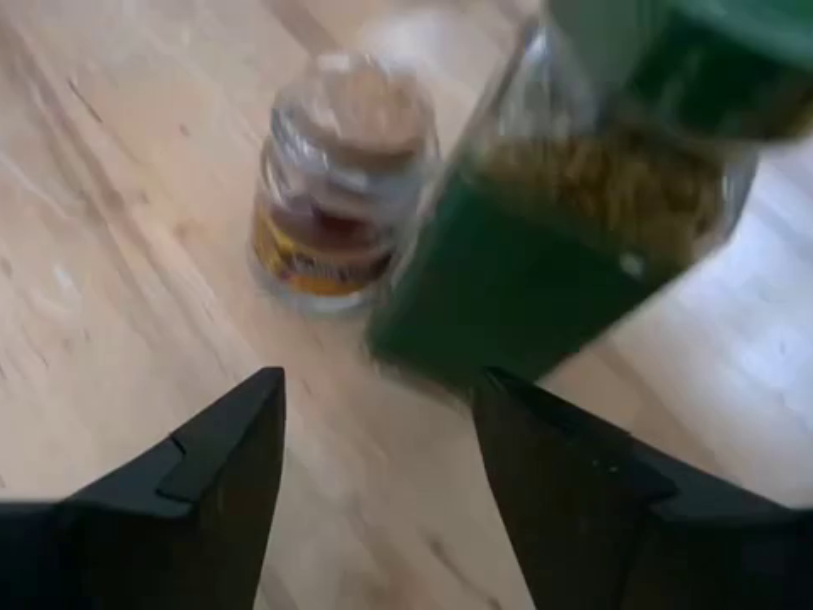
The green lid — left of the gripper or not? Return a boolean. false
